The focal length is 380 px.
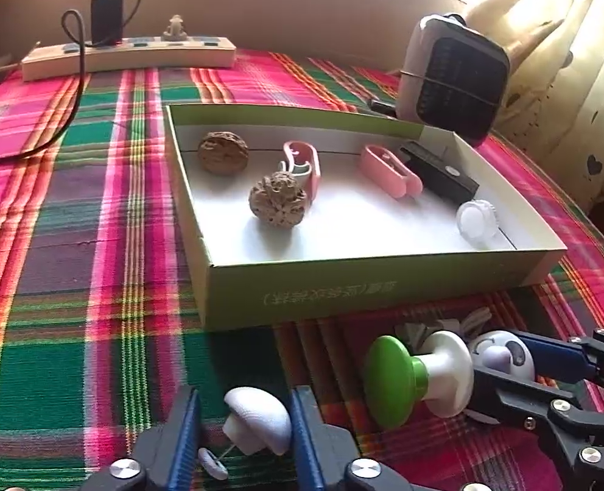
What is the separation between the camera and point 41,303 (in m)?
0.128

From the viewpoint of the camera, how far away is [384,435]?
12.7 centimetres

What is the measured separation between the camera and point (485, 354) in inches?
5.56

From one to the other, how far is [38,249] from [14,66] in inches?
14.53

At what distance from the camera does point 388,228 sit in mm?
224

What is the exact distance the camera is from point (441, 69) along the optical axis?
0.332 metres

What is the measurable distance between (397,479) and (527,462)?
0.114m

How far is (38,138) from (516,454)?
13.81 inches

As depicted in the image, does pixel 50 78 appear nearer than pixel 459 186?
No

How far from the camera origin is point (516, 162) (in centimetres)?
44.9

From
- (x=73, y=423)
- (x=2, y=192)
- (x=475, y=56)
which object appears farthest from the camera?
(x=475, y=56)

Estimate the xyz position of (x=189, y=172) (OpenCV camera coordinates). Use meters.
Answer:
(-0.066, -0.045, 0.214)

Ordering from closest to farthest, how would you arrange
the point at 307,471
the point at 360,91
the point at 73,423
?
the point at 307,471, the point at 73,423, the point at 360,91

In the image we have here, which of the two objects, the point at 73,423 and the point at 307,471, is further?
the point at 73,423

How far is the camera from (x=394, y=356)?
12.3 cm

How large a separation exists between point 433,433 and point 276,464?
6.7 centimetres

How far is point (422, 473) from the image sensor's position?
118 mm

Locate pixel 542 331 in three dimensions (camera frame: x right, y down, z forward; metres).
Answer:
(0.156, 0.047, 0.201)

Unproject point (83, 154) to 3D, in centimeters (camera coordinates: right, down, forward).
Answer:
(-14.1, -6.6, 21.4)

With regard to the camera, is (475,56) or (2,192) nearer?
(2,192)

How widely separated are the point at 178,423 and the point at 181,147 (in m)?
0.186

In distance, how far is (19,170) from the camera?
189 mm

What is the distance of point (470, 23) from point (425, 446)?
2.228 ft
